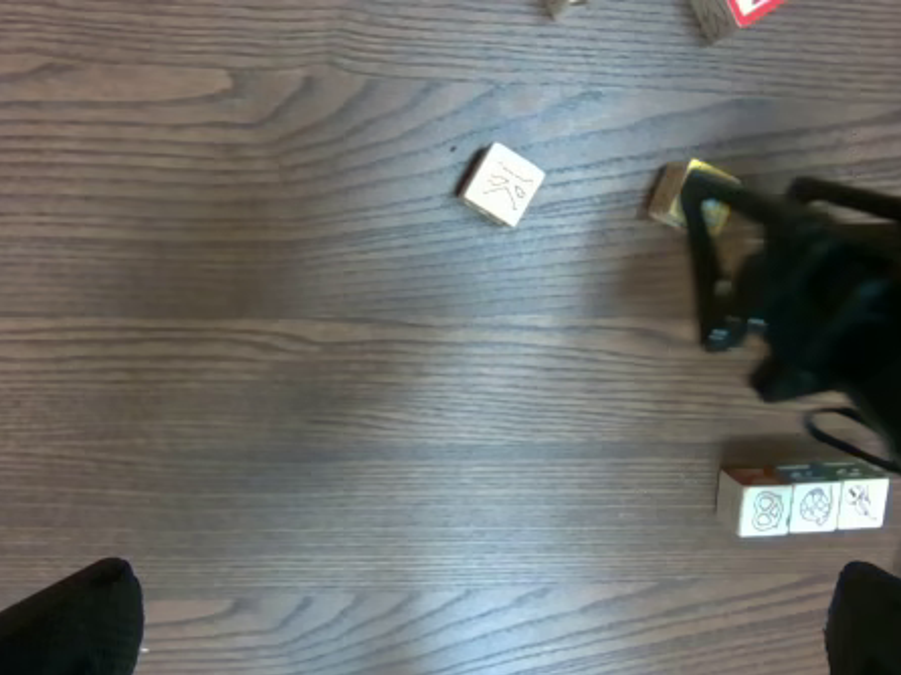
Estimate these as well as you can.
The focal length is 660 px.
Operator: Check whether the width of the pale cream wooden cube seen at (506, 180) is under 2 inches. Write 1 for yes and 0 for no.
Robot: 1
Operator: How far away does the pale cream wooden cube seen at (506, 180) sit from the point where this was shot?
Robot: 315 millimetres.
